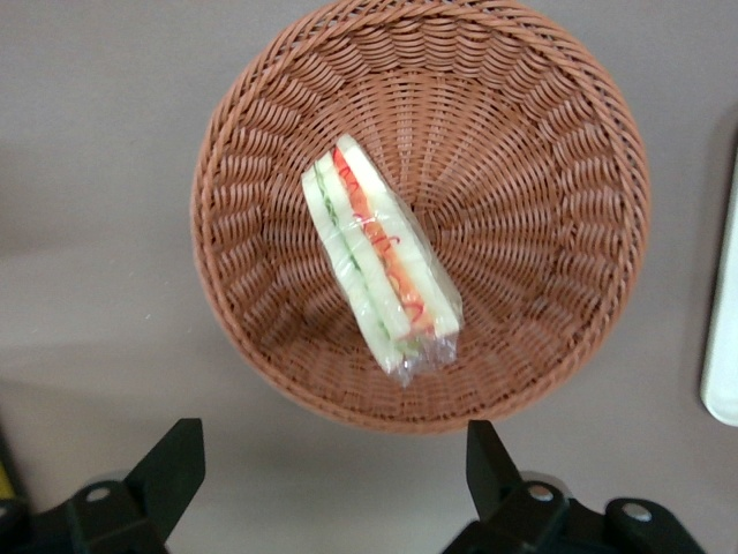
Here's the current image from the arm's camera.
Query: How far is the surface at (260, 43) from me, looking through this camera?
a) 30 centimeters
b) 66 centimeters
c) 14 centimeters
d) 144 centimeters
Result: a) 30 centimeters
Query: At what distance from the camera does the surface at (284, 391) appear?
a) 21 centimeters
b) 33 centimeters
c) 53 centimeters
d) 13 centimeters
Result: b) 33 centimeters
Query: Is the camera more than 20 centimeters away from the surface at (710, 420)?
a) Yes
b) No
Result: a) Yes
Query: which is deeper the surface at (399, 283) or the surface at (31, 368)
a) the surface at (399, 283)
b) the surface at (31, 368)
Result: b) the surface at (31, 368)
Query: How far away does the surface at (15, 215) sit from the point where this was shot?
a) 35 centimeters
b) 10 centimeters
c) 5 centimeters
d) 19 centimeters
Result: a) 35 centimeters
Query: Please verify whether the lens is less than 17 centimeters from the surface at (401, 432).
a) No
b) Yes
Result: a) No
